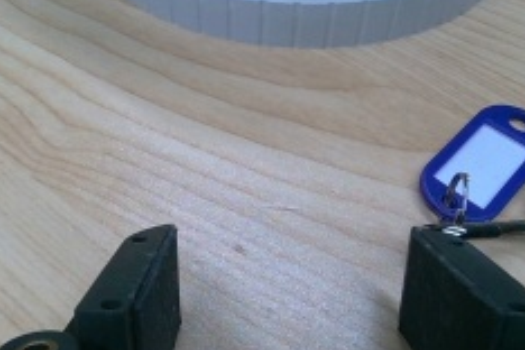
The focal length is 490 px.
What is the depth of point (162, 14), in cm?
15.9
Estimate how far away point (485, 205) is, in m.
0.120
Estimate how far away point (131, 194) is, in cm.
12.5
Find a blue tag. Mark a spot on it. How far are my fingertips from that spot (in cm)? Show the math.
Where the fingertips would meet: at (291, 277), depth ≈ 11.2 cm
Blue tag: at (485, 158), depth ≈ 12.8 cm
Forward = object depth − fingertip depth = 12.8 − 11.2 = 1.6 cm
Right of the fingertips ≈ 5.3 cm
Down from the fingertips ≈ -3.0 cm
Straight-line distance = √(forward² + right² + down²) = √(1.6² + 5.3² + (-3.0)²) = 6.3 cm
